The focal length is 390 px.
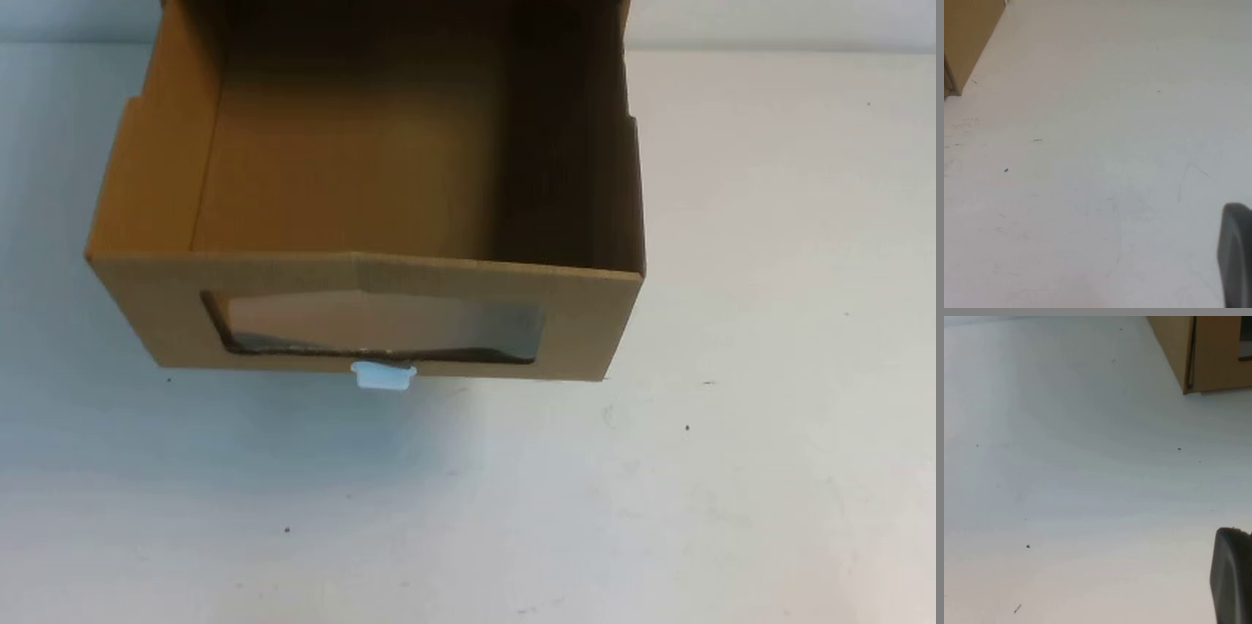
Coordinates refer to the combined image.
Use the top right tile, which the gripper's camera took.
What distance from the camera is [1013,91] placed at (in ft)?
1.485

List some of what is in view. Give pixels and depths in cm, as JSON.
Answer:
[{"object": "box", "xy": [944, 38], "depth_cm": 42.0}]

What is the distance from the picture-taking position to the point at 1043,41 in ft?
1.830

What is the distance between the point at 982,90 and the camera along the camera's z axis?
46.3 cm

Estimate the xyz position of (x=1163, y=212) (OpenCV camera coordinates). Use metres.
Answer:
(0.049, 0.044, 0.288)

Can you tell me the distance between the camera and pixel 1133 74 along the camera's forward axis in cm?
45.7

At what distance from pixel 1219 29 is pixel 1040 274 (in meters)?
0.417

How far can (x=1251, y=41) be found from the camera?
1.606 feet

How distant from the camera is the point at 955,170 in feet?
1.155

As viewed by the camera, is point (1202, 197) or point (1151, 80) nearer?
point (1202, 197)

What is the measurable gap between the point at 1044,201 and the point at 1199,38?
32.9cm

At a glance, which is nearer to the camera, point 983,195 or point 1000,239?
point 1000,239

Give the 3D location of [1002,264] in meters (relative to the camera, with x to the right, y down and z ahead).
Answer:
(-0.065, 0.076, 0.268)

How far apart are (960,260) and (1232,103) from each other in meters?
0.287

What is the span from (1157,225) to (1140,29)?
1.180 feet

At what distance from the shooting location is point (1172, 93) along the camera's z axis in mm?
416

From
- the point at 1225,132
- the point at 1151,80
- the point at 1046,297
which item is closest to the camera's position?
the point at 1046,297

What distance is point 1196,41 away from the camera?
505 millimetres
